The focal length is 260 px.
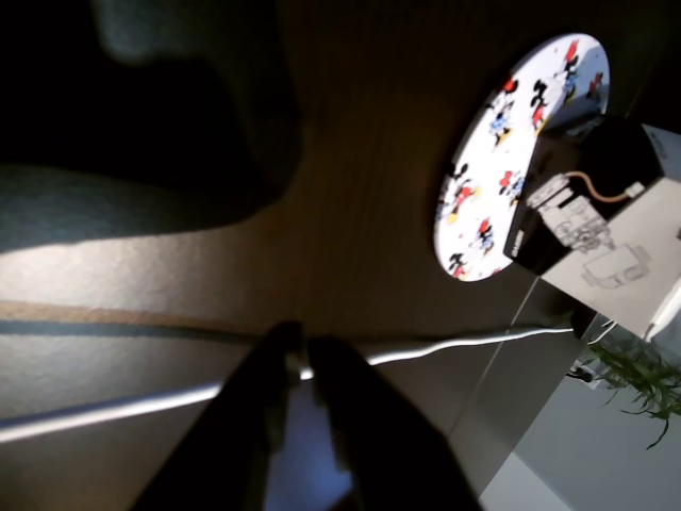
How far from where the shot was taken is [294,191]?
0.303 feet

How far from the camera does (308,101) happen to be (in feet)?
0.267

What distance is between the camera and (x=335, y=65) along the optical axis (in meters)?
0.080

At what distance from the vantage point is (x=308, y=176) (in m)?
0.092

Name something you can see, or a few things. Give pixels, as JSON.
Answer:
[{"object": "white cable", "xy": [159, 398]}]

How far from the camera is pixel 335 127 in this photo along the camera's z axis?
0.089m

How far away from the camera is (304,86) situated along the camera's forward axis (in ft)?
0.259

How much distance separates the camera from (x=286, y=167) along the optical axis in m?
0.088

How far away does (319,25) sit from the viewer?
74 millimetres

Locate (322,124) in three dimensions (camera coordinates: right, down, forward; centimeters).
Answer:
(-0.3, -4.3, 8.7)

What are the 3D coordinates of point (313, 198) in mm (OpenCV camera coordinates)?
(-7, -21, 97)
